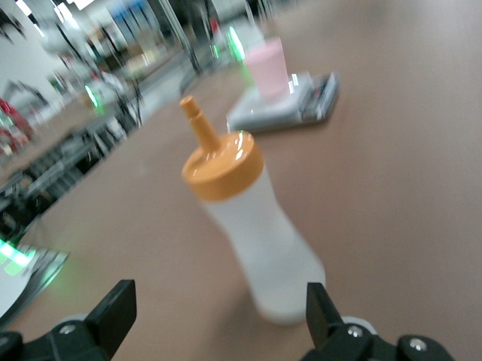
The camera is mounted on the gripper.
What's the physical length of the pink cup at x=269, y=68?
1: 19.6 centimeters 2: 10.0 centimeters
2: 10.0 centimeters
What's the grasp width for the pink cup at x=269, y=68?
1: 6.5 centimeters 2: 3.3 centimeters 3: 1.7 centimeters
1: 6.5 centimeters
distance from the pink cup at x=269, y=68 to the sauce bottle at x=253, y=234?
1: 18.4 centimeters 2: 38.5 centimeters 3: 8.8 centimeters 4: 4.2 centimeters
2: 38.5 centimeters
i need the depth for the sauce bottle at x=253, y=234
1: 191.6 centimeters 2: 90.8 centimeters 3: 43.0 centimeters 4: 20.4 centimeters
4: 20.4 centimeters
